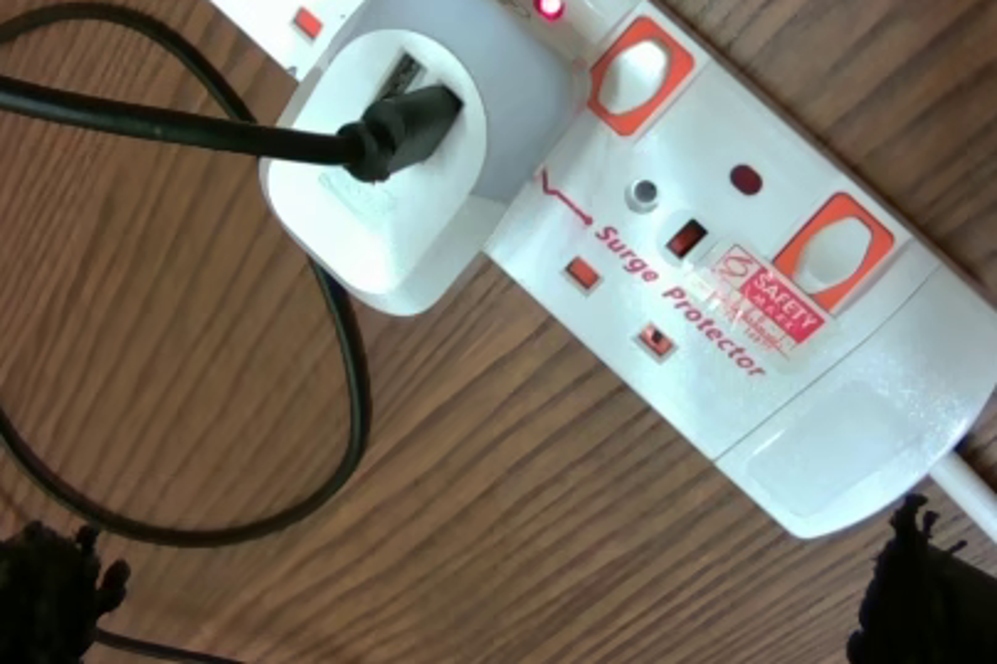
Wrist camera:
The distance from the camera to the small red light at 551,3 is 0.17 meters.
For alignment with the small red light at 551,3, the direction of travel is right.
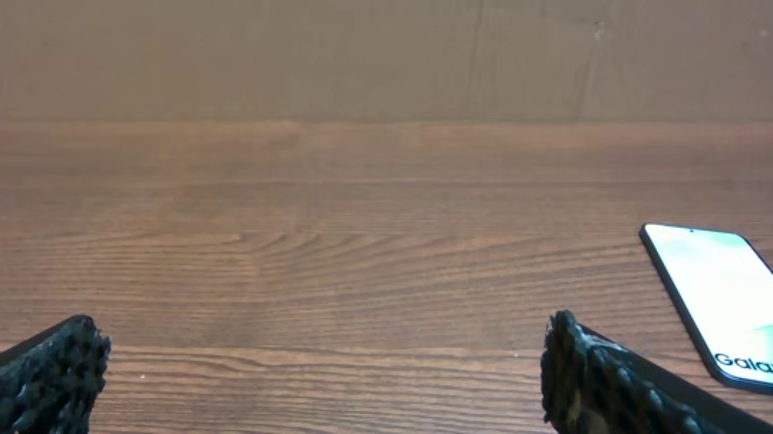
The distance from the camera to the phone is 0.32 meters.
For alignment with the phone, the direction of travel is right.
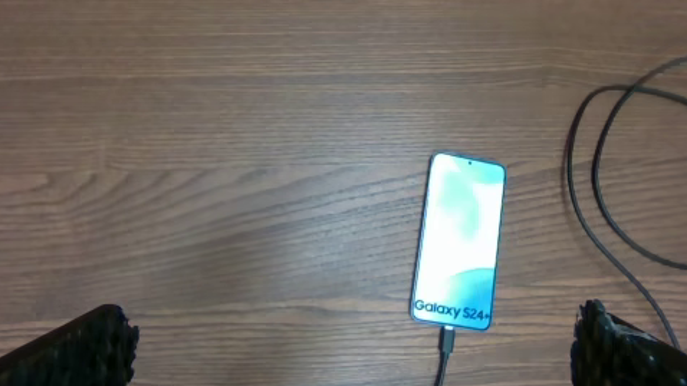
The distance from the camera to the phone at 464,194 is 0.45 meters.
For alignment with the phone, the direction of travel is right.
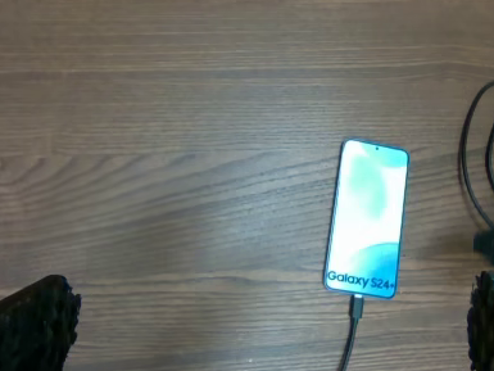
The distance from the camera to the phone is 0.44 meters.
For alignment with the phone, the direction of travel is right.
